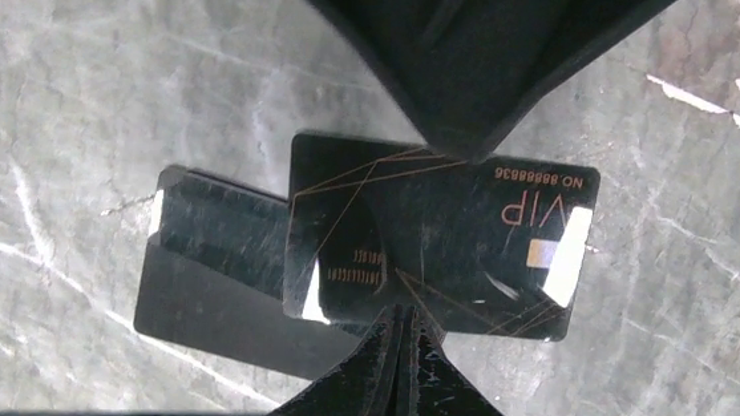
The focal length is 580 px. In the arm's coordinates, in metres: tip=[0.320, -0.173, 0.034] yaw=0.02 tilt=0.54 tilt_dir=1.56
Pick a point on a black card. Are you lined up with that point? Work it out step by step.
Black card: at (435, 233)
Going straight down, the gripper lands at: (410, 286)
Error right in the picture ≈ 0.007 m
Error up in the picture ≈ 0.017 m
Picture right, in the arm's axes = (cos(yaw), sin(yaw)) = (cos(0.02), sin(0.02)) = (1.000, 0.020)
Picture up, in the arm's axes = (-sin(yaw), cos(yaw)) = (-0.020, 1.000)
Move = error right × picture right + error up × picture up = 0.007 × (1.000, 0.020) + 0.017 × (-0.020, 1.000) = (0.007, 0.017) m
New position = tip + move = (0.320, -0.173) + (0.007, 0.017) = (0.327, -0.156) m
Length of the move = √(0.007² + 0.017²) = 0.018 m
Lined up (within 0.02 m)? 0.018 < 0.02, so yes
